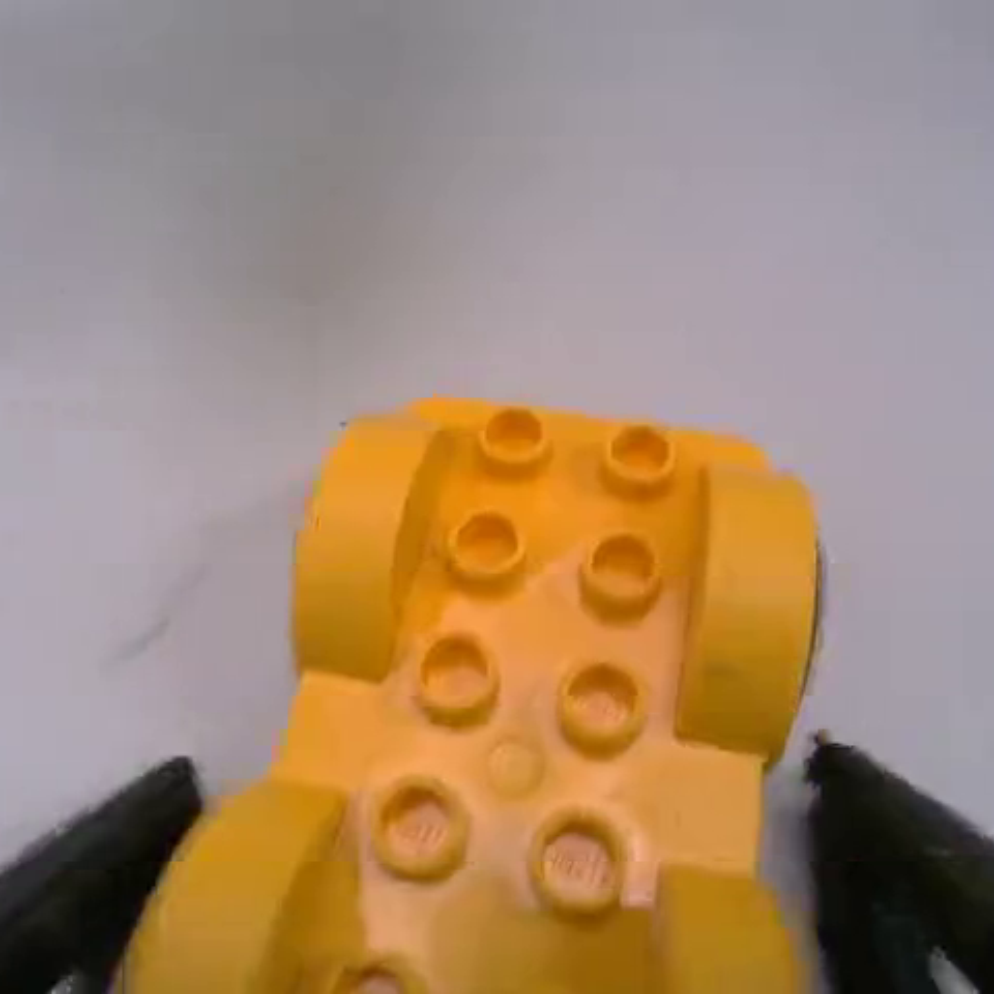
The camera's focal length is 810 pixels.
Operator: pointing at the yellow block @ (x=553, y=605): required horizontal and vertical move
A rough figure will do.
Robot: right 0 inches / up 1 inch
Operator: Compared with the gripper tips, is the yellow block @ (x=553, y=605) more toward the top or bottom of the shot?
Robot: top
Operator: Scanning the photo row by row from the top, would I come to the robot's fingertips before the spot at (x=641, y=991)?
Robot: yes
